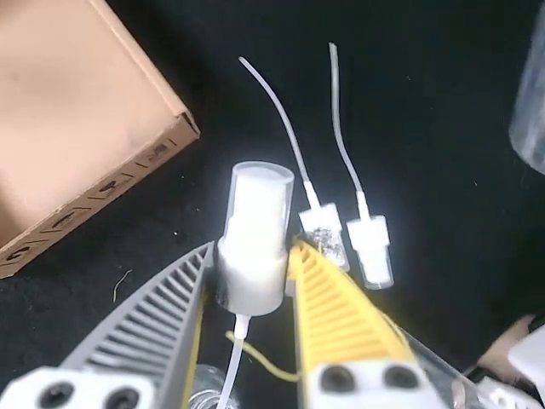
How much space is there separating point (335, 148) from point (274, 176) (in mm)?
158

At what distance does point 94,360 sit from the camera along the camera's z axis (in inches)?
3.16

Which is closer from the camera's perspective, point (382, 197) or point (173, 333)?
point (173, 333)

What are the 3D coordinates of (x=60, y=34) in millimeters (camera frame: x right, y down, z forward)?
(-146, -118, 279)

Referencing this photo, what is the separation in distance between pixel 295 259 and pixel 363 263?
13.3cm

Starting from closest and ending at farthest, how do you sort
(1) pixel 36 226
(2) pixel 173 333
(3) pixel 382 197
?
(2) pixel 173 333, (1) pixel 36 226, (3) pixel 382 197

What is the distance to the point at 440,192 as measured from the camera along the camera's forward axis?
26.0 centimetres

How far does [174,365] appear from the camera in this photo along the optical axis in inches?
3.30

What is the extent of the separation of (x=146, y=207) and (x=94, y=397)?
0.200 m

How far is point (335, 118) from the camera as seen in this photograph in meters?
0.267

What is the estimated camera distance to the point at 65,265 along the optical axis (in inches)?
10.11

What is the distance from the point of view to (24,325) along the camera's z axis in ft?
0.840

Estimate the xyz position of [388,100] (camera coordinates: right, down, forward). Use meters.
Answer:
(0.087, -0.069, 0.269)

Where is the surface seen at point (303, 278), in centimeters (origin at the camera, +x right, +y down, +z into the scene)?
(1.2, 2.4, 11.6)

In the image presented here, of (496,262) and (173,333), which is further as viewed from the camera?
(496,262)

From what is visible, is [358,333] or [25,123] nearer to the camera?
[358,333]

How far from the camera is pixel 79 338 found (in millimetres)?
253

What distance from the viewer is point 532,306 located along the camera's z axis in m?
0.250

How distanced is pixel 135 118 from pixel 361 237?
0.175 metres

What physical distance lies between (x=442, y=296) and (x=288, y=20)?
0.708ft

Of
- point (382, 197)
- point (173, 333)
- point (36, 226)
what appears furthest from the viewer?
point (382, 197)

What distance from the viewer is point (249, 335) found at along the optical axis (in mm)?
253

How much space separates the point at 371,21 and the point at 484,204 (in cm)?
14.9
